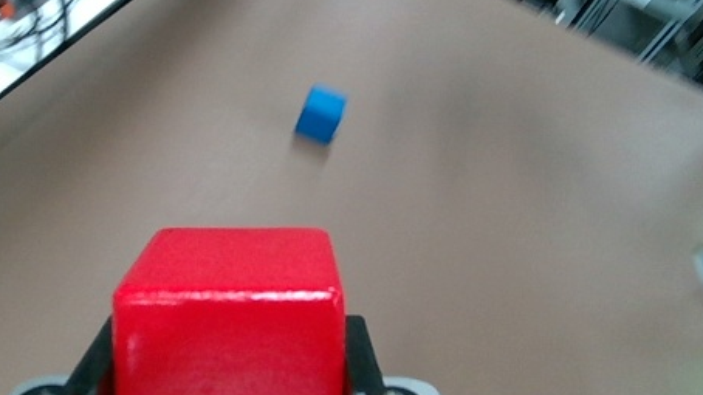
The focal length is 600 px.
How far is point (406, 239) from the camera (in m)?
0.724
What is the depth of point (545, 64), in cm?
119.6
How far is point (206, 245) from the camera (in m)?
0.158
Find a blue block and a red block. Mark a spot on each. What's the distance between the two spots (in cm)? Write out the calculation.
Blue block: at (321, 116), depth ≈ 77.6 cm
Red block: at (228, 315), depth ≈ 12.8 cm
Gap in the image plane ≈ 8.5 cm
Depth gap = 77.6 - 12.8 = 64.8 cm
Distance = √(gap in the image plane² + depth gap²) = √(8.5² + 64.8²) = 65.4 cm
